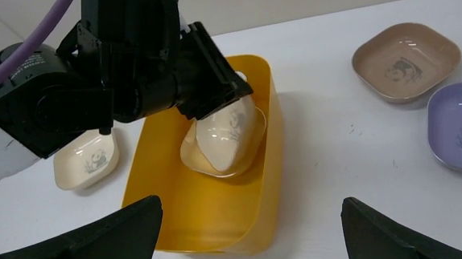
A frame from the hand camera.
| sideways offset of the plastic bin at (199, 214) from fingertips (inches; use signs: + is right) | -4 |
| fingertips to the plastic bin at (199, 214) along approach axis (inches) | 8 |
